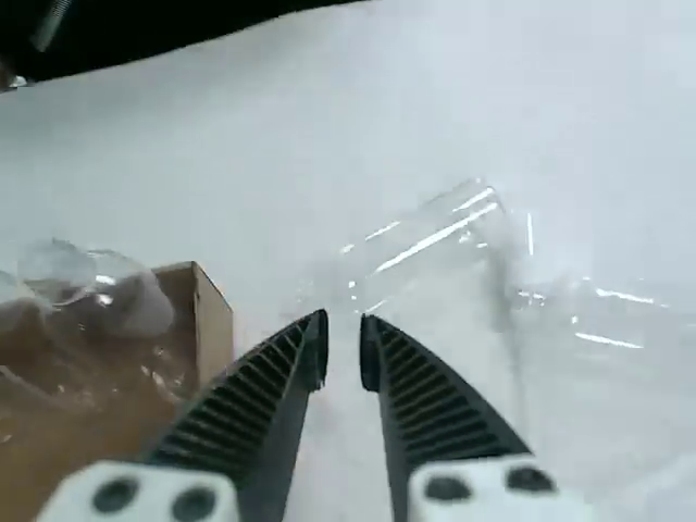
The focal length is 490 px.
Q1. Which of point <157, 364> or point <223, 176> is the shorter distance from the camera?
A1. Point <157, 364> is nearer the lens.

Q2. Which is the closer of the two, point <235, 462> or point <56, 111>?
A2. point <235, 462>

Q3. From this vantage point, how far off is point <261, 397>?
A3. Somewhere near 10 cm.

Q4. Tell me the distance between point <306, 260> and point <632, 332>.
A4. Looks like 17 cm.

Q5. Check the photo: how much farther is point <306, 260> than point <632, 332>?
A5. Roughly 4 cm.

Q6. Point <235, 462> is how far from point <56, 111>?
A6. They're about 39 cm apart.

